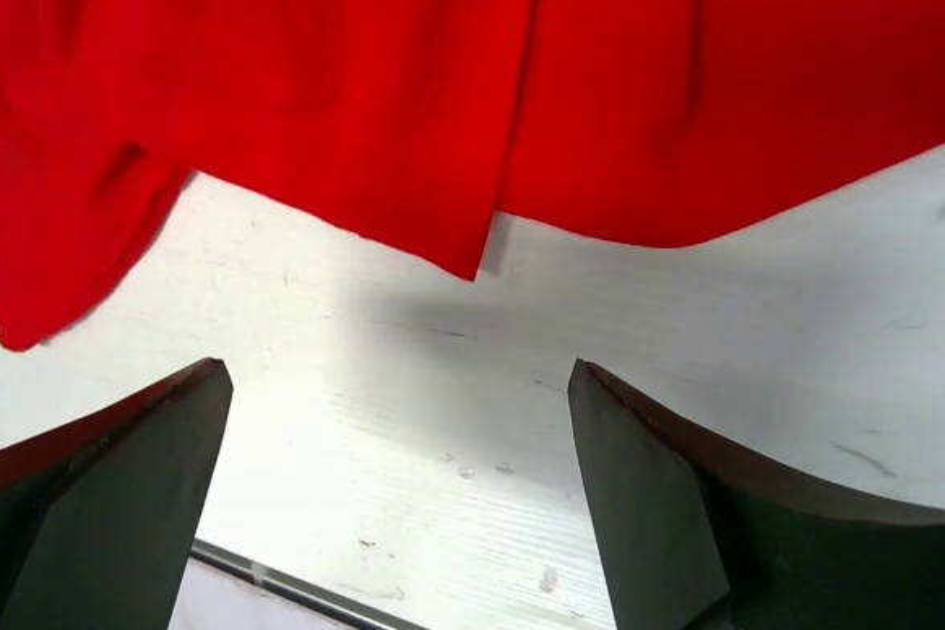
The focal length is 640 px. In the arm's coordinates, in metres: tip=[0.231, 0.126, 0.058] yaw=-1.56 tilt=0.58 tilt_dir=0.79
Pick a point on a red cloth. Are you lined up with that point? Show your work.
Red cloth: pixel (661, 75)
Spot straight below the gripper: (472, 291)
Error right in the image ≈ 0.044 m
Error up in the image ≈ 0.065 m
Image right, in the arm's axes = (cos(yaw), sin(yaw)) = (cos(-1.56), sin(-1.56)) = (0.011, -1.000)
Image up, in the arm's axes = (-sin(yaw), cos(yaw)) = (1.000, 0.011)
Move = error right × image right + error up × image up = 0.044 × (0.011, -1.000) + 0.065 × (1.000, 0.011) = (0.065, -0.043) m
Target = tip + move = (0.231, 0.126) + (0.065, -0.043) = (0.296, 0.083) m
Distance to move = √(0.065² + (-0.043)²) = 0.078 m
Lined up (within 0.02 m)? 0.078 ≥ 0.02, so no
